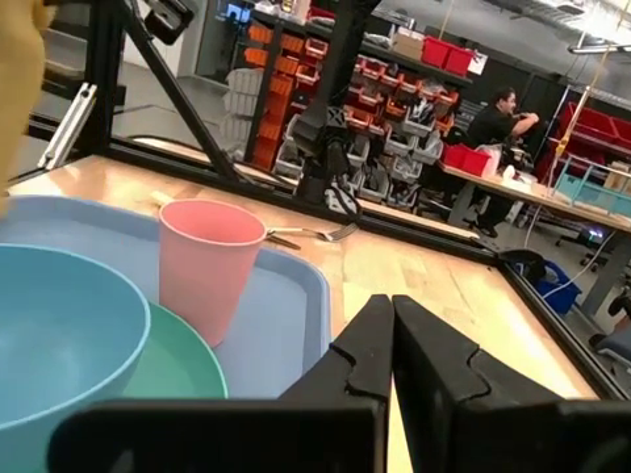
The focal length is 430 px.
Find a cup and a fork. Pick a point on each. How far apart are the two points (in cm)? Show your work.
Cup: at (210, 293), depth ~ 31.3 cm
Fork: at (337, 235), depth ~ 67.0 cm
Difference across the image ~ 9.6 cm
Depth difference = 67.0 - 31.3 = 35.7 cm
Distance = sqrt(difference across the image**2 + depth difference**2) = sqrt(9.6**2 + 35.7**2) = 37.0 cm
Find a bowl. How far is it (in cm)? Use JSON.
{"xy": [38, 317], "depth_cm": 26.6}
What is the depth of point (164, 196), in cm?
59.9
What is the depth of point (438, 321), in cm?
8.6
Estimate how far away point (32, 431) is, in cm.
16.4
